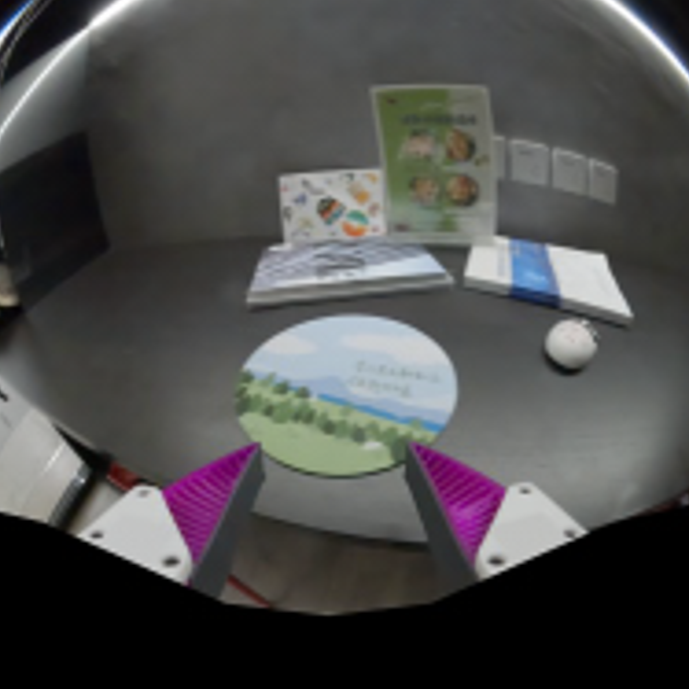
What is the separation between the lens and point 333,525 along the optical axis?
0.648 feet

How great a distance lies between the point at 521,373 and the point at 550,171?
19.49 inches

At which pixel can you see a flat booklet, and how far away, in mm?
(344,270), 503 mm

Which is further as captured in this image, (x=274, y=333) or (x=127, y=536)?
(x=274, y=333)

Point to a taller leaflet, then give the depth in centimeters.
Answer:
[436, 160], 49.2 centimeters

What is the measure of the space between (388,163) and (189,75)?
55.5cm

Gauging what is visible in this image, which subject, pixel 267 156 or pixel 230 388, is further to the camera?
pixel 267 156

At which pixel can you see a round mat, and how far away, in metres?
[355,392], 0.299 metres

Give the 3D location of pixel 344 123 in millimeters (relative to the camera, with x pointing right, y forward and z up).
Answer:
(6, 544, 447)

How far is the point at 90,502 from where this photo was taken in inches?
42.41

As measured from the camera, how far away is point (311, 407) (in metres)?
0.286

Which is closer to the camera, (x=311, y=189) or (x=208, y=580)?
(x=208, y=580)

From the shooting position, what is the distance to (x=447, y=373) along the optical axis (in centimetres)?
30.9

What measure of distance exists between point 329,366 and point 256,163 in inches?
21.70

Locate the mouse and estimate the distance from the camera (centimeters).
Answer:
(572,344), 28.7 centimeters

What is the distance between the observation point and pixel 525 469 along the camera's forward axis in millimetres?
214

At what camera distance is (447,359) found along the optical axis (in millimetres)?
327

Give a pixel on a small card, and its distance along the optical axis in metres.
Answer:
[329, 204], 0.616 metres

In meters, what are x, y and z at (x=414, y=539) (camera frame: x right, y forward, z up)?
(0.048, 0.184, -0.132)

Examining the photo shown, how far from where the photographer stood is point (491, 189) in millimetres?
496

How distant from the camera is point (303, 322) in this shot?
0.411m

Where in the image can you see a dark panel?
[49,208]

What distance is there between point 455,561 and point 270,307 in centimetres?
41.6
